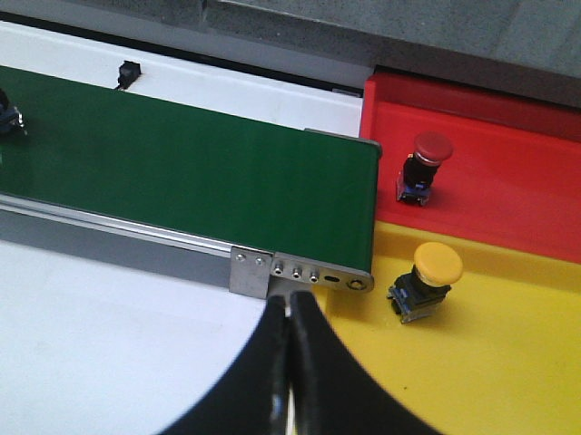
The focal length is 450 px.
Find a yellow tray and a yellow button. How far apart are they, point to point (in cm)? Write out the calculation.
Yellow tray: at (491, 364), depth ≈ 37.4 cm
Yellow button: at (438, 263), depth ≈ 34.3 cm
Offset in the image plane ≈ 10.3 cm
Depth offset = 37.4 - 34.3 = 3.1 cm
Straight-line distance = √(offset in the image plane² + depth offset²) = √(10.3² + 3.1²) = 10.8 cm
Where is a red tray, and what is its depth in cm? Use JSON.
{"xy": [507, 190], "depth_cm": 50.9}
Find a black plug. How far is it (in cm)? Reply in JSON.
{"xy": [130, 72], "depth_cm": 56.4}
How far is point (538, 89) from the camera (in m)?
0.540
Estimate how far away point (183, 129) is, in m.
0.417
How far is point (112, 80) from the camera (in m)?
0.573
